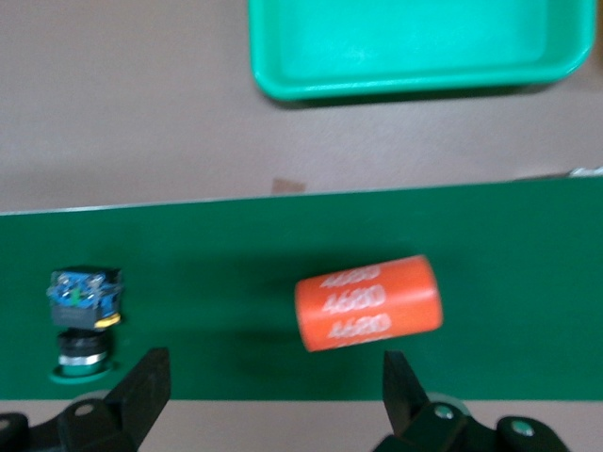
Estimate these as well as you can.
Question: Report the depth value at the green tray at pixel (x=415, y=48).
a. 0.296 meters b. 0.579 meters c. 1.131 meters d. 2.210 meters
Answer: a

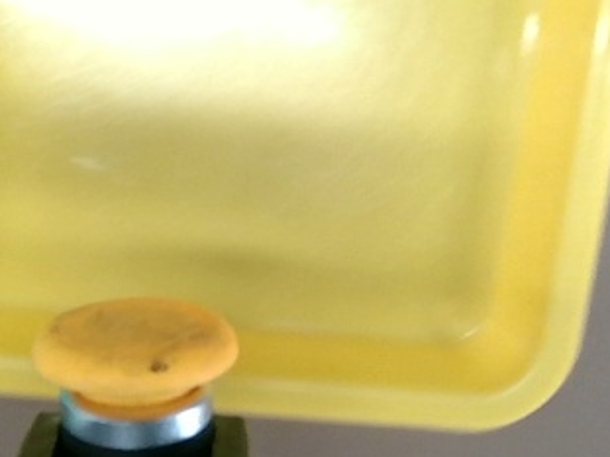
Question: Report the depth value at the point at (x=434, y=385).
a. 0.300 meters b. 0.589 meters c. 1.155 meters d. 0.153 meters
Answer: a

